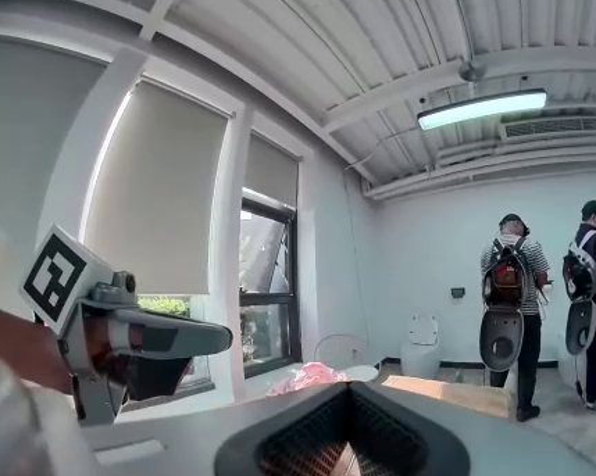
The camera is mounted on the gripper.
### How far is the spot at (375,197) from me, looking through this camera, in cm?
294.6cm

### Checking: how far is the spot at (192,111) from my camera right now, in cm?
152.1cm

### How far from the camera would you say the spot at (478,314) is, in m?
1.820m

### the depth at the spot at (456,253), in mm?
2209mm

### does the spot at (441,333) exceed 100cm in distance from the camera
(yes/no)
yes

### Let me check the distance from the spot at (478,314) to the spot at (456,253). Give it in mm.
851mm

